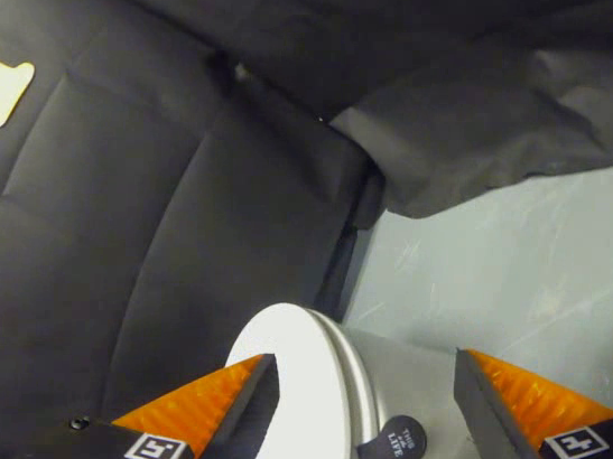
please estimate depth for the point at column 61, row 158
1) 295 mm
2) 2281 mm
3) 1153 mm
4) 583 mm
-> 4) 583 mm
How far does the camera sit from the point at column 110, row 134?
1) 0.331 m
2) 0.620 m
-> 2) 0.620 m
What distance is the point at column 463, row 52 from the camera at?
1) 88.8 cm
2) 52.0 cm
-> 2) 52.0 cm
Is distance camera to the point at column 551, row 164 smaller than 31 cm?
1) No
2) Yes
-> 1) No
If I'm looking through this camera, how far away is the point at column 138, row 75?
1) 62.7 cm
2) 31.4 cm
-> 1) 62.7 cm
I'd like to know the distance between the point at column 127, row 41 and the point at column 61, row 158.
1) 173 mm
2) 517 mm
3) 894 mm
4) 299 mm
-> 4) 299 mm
